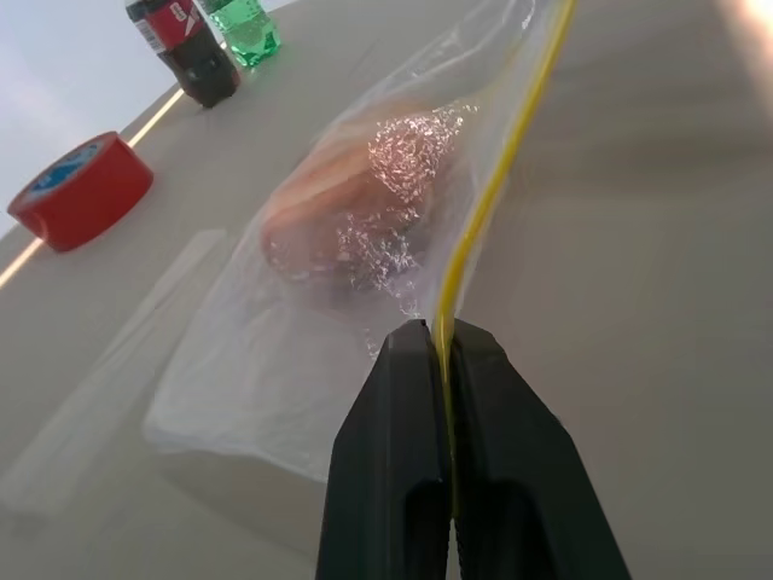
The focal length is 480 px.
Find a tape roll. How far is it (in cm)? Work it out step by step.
Pixel: (98, 181)
Edges: (36, 235), (132, 150)
Apparent size = sqrt((132 - 36)^2 + (235 - 150)^2) = 128 px
Real size ≈ 10.4 cm
Distance = focal length * real size / apparent size = 480 * 10.4 / 128 = 39.0 cm
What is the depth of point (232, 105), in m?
0.467
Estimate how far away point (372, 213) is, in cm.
19.8
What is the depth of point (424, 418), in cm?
6.7
